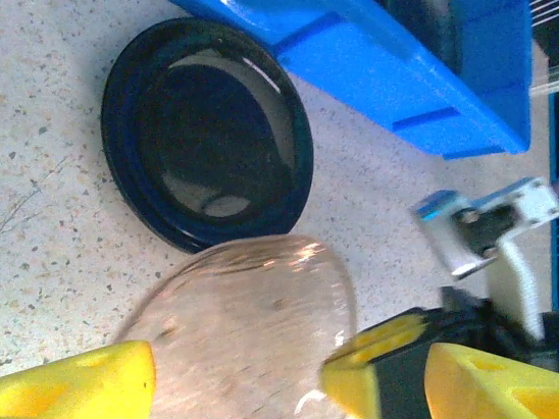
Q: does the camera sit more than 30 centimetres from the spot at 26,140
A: no
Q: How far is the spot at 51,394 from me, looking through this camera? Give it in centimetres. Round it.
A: 7 centimetres
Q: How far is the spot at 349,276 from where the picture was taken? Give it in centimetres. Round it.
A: 34 centimetres
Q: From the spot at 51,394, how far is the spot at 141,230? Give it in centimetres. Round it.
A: 16 centimetres
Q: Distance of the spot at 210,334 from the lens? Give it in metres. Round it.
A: 0.25 metres
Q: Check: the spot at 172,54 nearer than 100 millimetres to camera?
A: no
